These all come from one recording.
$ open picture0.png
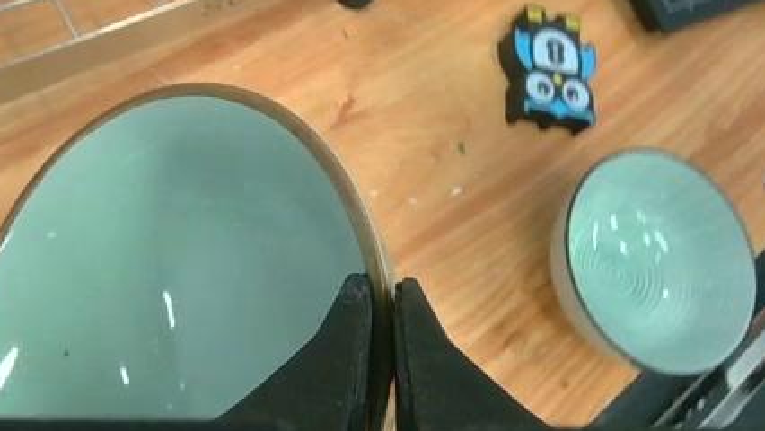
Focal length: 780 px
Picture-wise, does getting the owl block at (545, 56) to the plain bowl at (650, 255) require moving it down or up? down
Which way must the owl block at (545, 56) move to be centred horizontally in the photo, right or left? left
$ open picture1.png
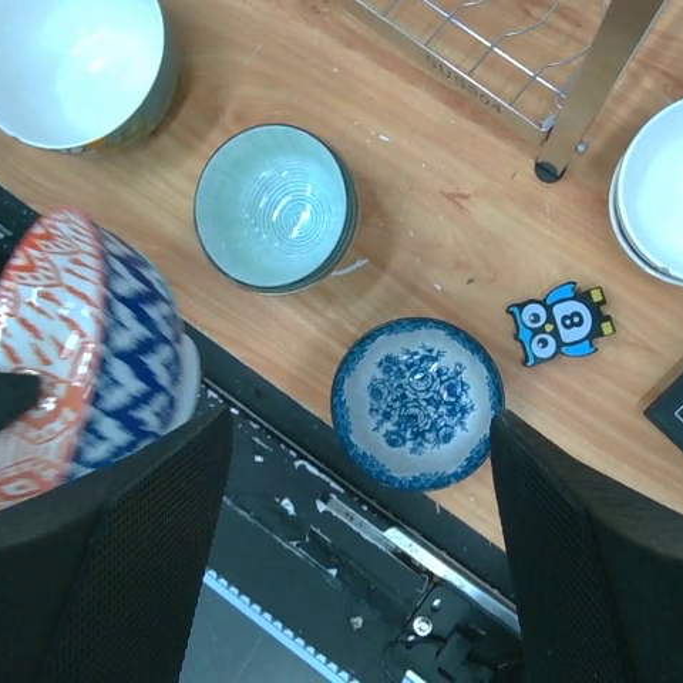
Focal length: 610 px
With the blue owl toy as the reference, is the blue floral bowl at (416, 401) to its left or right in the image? left
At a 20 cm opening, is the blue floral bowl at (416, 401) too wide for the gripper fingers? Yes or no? no
